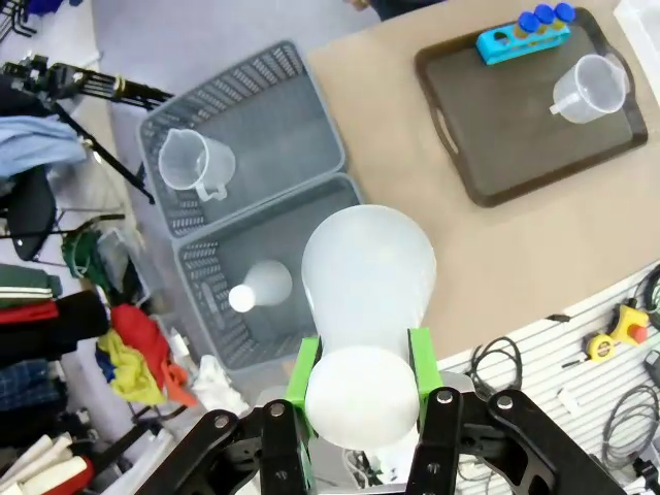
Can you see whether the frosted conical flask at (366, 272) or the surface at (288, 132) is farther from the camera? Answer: The surface at (288, 132) is further away.
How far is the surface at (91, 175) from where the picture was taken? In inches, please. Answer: 67.1 inches or so.
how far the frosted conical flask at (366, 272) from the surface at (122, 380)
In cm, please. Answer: 174.3 centimetres
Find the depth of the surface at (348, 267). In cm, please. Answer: Depth: 17.9 centimetres.
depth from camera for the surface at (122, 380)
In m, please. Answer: Looks like 1.484 metres.
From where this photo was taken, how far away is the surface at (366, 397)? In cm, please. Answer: Roughly 11.2 centimetres from the viewpoint.
